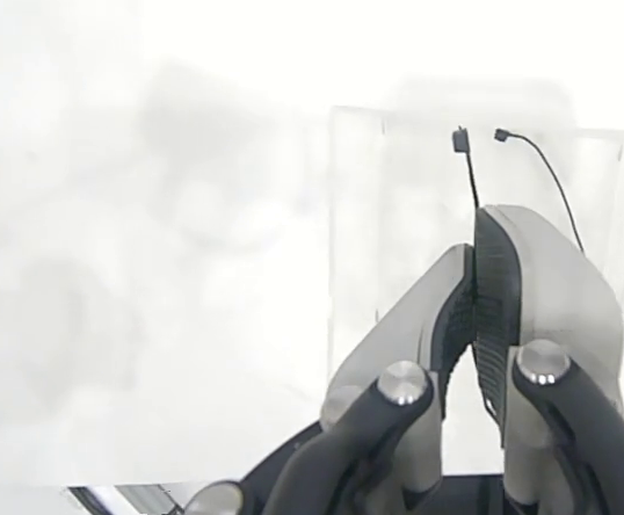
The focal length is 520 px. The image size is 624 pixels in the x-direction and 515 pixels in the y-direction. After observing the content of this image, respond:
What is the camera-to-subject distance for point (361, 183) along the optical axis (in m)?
0.20

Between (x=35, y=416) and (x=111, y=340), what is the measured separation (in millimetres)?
61

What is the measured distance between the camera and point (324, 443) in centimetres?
8.1

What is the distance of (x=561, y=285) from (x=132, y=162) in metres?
0.19

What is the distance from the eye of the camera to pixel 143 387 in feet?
0.89

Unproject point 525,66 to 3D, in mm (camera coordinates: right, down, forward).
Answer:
(73, -66, 163)

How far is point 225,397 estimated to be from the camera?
0.26 m

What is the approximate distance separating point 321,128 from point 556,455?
15.4 centimetres

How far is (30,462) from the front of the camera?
12.13 inches

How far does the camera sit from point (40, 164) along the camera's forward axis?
0.832 ft

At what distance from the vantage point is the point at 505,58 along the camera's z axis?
0.17 m

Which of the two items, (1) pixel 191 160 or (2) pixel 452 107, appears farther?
(1) pixel 191 160

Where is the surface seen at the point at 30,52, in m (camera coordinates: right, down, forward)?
(-0.100, -0.079, 0.238)

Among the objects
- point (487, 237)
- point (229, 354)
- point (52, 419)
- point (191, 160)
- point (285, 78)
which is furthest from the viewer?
point (52, 419)

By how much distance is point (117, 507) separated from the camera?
121.2 cm

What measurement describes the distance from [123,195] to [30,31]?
6.7 cm

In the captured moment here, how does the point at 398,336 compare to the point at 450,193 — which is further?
the point at 450,193
